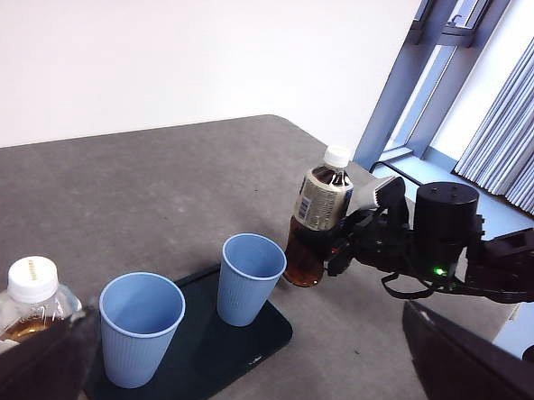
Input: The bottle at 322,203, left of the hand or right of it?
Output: Should be right.
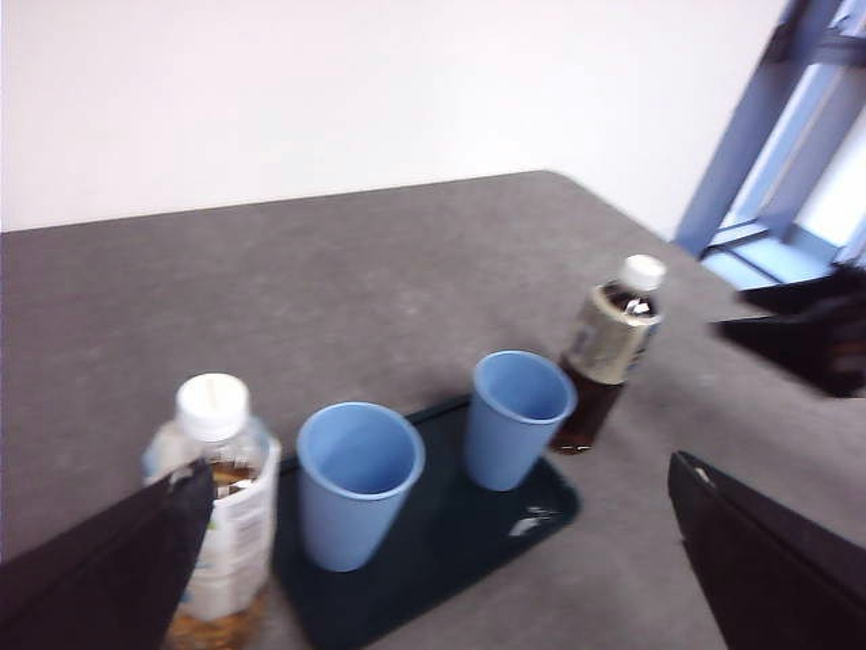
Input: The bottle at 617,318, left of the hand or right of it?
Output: Should be right.
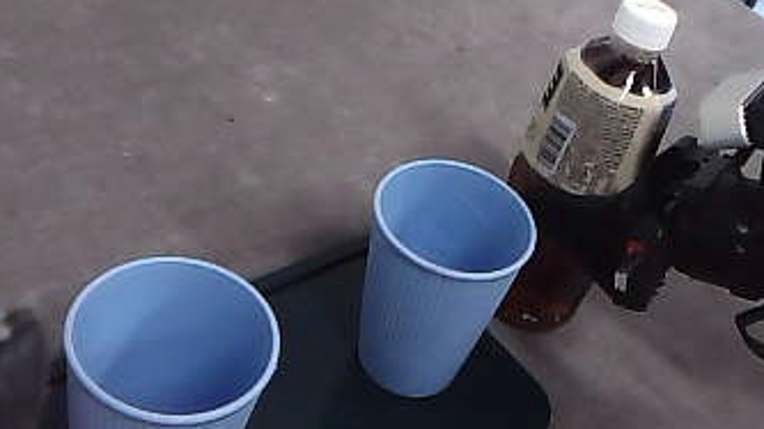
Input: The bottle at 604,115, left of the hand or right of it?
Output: Should be right.
